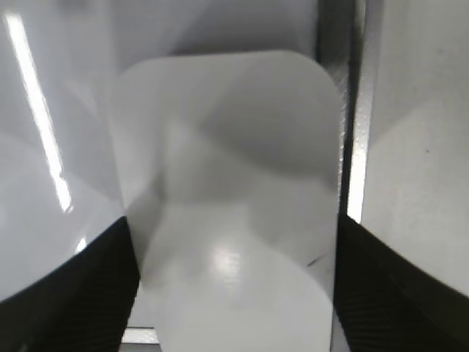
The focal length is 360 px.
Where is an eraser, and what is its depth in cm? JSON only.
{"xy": [227, 198], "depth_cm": 9.9}
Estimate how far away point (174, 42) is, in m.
0.118
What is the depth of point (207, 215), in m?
0.101
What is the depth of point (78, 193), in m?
0.151
